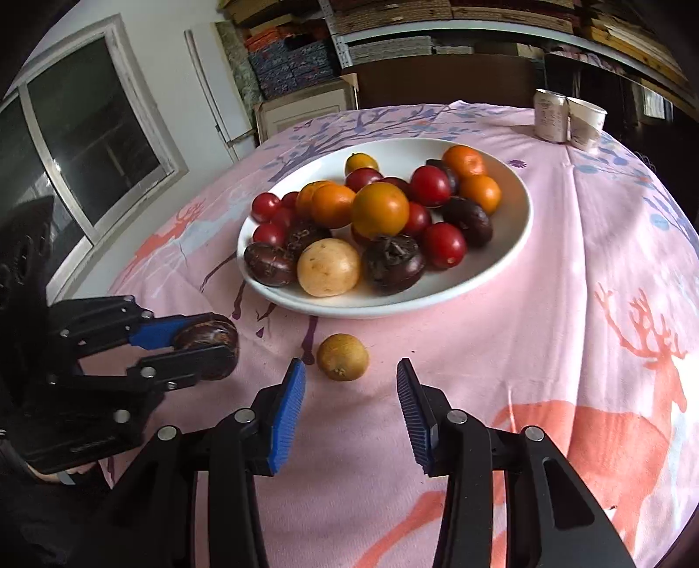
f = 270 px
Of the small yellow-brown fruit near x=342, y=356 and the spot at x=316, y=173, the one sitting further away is the spot at x=316, y=173.
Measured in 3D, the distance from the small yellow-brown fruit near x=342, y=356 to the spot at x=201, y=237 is 31 cm.
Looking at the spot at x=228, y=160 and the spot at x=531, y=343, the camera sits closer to the spot at x=531, y=343.
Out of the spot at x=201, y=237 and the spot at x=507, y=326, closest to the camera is the spot at x=507, y=326.
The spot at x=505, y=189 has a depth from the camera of 19 cm.
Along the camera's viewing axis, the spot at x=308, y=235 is 20 cm out.
